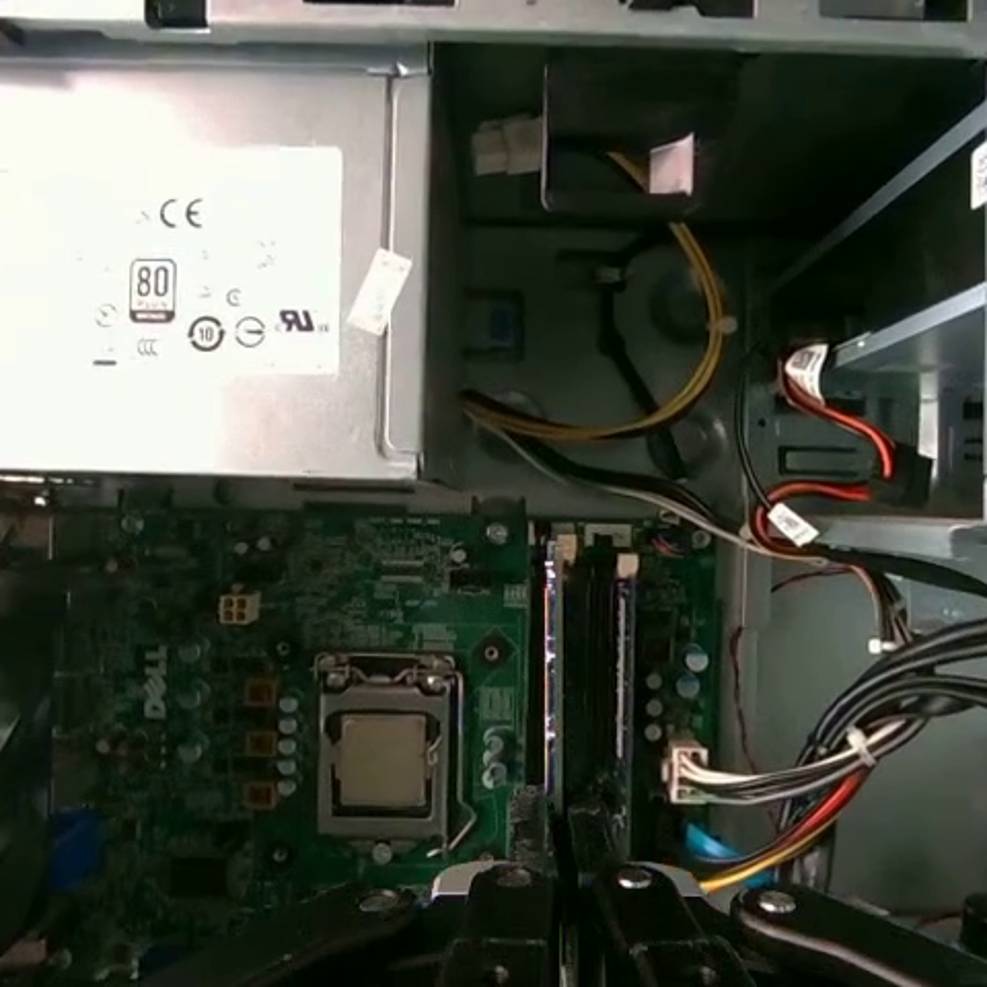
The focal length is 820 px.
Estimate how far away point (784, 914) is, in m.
0.104
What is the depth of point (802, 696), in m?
0.309
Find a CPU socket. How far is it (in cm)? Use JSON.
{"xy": [389, 751], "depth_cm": 28.7}
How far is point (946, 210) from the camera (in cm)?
17.7
